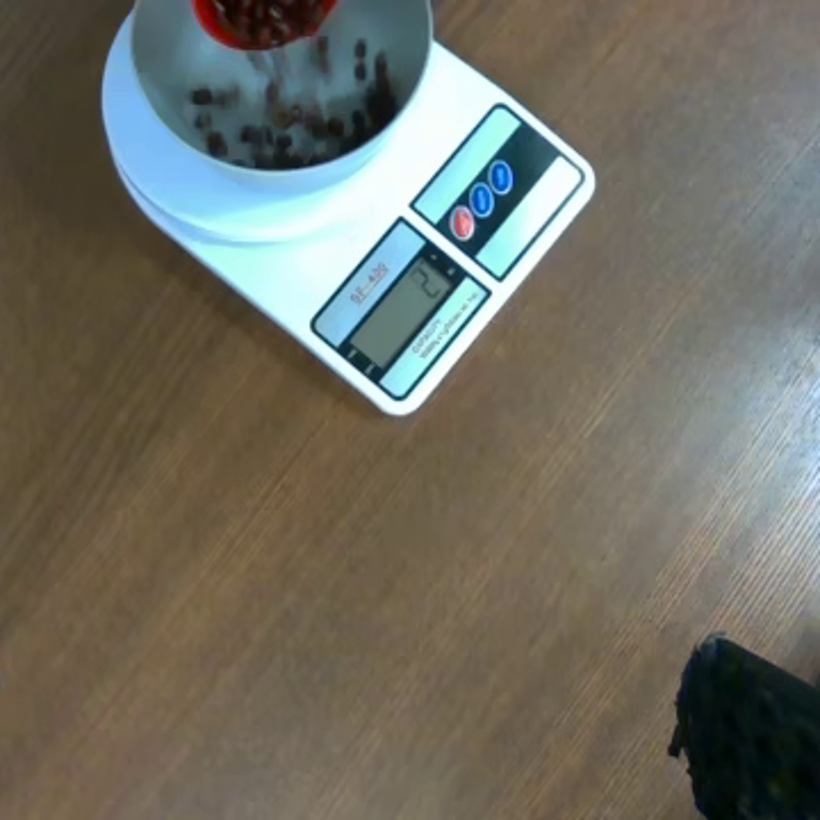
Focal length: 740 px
The left-right offset of the display with respect to the end effector is 3 cm to the right.
Measured from the fingertips, the scale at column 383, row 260 is 27 cm away.
The fingertips would draw level with the display after a forward move of 26 cm.
